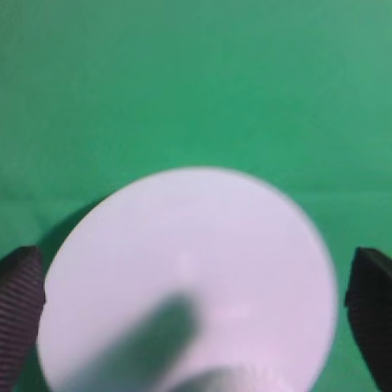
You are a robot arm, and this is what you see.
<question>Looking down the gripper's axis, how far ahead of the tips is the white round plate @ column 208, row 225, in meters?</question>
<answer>0.063 m</answer>
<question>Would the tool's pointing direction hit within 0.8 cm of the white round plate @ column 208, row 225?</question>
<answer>no</answer>
